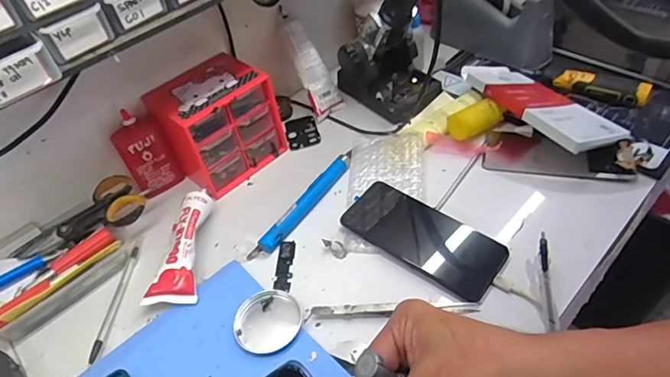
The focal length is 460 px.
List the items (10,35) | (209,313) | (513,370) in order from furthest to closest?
(209,313), (10,35), (513,370)

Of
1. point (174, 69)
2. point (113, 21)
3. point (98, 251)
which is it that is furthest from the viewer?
point (174, 69)

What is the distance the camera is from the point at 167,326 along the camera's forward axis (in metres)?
0.454

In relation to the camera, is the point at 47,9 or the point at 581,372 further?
the point at 47,9

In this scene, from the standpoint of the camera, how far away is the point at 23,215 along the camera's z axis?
1.693 ft

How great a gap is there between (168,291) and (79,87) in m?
0.243

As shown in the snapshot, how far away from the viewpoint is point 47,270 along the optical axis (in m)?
0.502

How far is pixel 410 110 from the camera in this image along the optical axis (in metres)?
0.633

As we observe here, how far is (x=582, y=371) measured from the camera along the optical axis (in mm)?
283

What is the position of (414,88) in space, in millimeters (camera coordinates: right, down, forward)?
(120, -151, 692)

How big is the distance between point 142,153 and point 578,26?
61.6 centimetres

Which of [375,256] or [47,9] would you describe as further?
[375,256]

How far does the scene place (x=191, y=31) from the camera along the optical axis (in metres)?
0.582

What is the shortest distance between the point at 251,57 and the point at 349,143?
0.693 feet

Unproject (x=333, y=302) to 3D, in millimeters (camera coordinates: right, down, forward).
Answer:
(-1, 115, 462)

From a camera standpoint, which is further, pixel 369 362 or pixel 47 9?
pixel 47 9

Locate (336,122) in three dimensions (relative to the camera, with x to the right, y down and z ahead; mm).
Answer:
(3, -96, 661)

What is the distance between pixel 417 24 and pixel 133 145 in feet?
1.407

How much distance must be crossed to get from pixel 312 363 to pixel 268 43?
443 mm

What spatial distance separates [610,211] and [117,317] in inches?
20.99

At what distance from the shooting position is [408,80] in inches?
26.28

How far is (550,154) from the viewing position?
544mm

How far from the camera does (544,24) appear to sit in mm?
666
